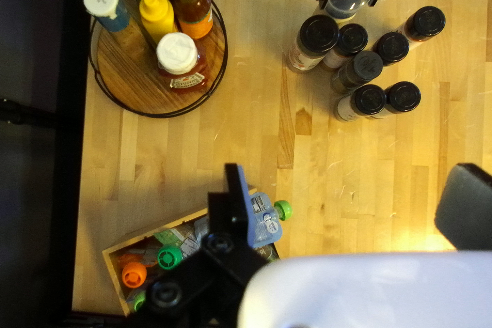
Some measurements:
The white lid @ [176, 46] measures 5 cm across.
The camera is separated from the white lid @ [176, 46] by 47 cm.
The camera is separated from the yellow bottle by 48 cm.
